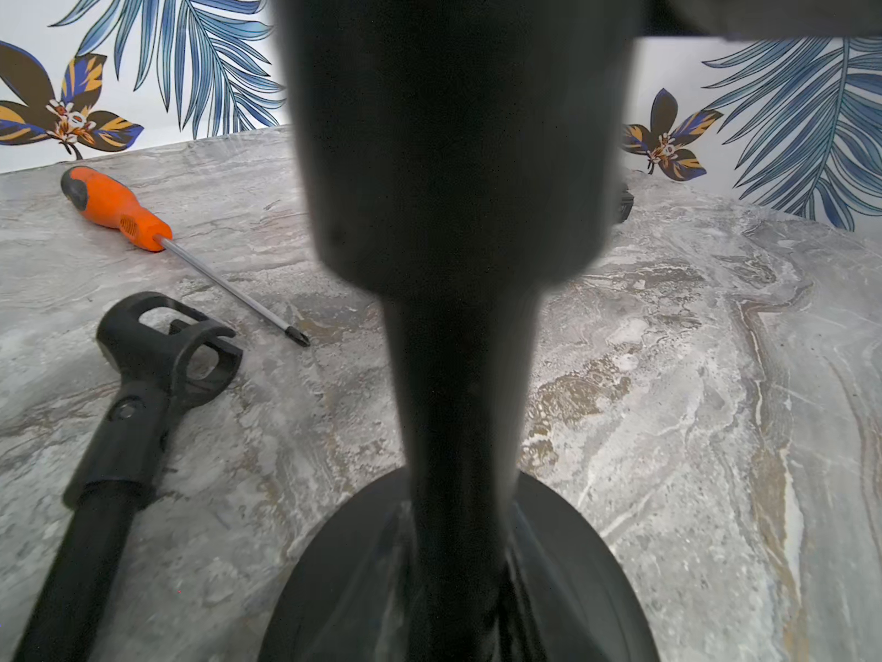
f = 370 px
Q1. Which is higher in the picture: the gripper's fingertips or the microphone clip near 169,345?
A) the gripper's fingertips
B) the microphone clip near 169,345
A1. B

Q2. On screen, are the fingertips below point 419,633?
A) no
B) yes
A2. A

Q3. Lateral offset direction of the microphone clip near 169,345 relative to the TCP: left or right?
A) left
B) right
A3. A

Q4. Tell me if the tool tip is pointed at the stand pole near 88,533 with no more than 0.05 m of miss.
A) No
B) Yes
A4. A

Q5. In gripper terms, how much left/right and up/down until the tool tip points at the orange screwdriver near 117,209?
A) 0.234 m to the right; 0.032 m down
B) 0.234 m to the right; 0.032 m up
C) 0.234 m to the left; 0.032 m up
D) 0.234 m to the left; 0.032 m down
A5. C

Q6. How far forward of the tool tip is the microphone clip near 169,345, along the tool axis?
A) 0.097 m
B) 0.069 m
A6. B

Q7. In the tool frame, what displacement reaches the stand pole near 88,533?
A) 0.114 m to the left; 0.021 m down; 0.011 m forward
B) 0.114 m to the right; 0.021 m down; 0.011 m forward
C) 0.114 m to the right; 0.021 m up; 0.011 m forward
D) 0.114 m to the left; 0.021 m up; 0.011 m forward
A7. A

